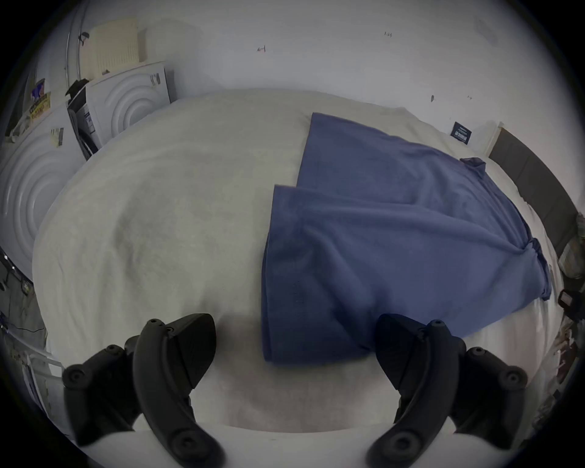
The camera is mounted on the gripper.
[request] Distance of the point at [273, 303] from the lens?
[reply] about 10 cm
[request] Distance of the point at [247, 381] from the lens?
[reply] about 7 cm
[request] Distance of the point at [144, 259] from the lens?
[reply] about 11 cm
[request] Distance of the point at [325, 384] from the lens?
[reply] about 7 cm
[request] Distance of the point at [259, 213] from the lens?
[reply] about 14 cm
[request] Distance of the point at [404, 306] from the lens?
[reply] about 10 cm
